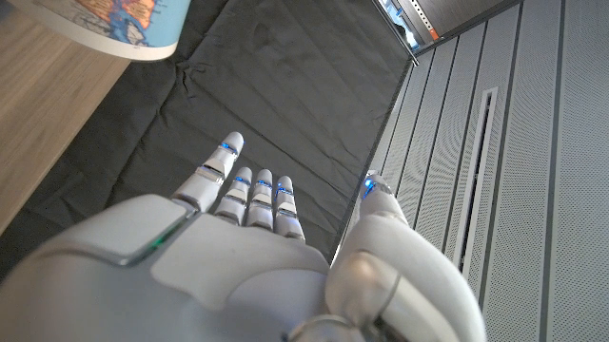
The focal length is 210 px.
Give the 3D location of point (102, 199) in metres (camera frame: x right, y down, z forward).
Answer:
(-0.444, 0.050, 0.473)

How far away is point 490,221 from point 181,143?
1458 millimetres

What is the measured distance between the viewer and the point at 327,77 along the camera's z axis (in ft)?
2.765

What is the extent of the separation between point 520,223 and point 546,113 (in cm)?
58.0

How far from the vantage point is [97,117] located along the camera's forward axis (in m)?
0.459

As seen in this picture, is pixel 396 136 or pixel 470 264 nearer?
pixel 470 264

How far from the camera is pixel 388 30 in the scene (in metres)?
1.003

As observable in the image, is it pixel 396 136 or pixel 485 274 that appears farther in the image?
pixel 396 136

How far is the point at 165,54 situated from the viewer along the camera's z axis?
0.197m

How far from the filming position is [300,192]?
0.799 meters

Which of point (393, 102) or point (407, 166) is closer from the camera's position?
point (393, 102)

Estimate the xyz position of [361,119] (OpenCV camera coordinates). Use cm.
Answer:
(27.2, -23.5, 94.3)

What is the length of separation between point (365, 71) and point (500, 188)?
94.6 centimetres

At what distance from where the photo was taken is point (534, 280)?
35.81 inches

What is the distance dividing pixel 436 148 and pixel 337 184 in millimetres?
1071

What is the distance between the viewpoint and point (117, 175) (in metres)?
0.487

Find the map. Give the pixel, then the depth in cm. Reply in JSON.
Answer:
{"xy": [128, 23], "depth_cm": 15.1}

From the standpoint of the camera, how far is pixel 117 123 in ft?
1.574
